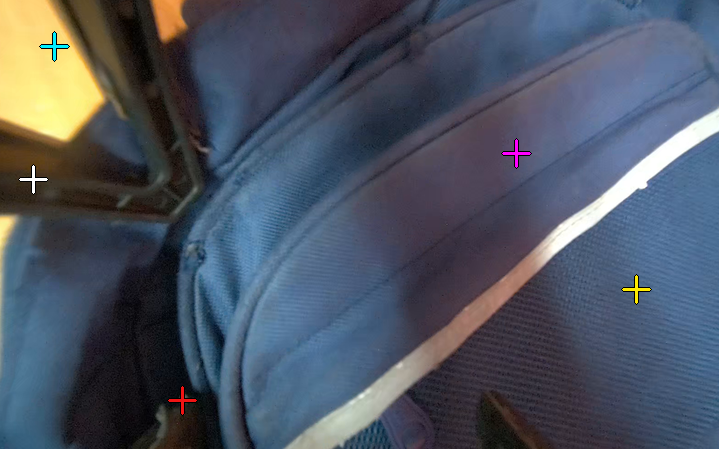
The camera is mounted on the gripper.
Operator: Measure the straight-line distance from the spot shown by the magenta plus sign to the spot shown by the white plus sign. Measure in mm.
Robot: Approx. 140 mm
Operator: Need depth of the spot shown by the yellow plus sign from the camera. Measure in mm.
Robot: Approx. 133 mm
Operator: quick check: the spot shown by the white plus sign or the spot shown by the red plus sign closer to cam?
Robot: The spot shown by the white plus sign
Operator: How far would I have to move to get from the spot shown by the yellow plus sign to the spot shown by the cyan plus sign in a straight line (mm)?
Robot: Approx. 261 mm
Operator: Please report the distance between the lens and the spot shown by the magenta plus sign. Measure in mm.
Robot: Approx. 122 mm
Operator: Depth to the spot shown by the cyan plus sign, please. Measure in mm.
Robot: Approx. 124 mm
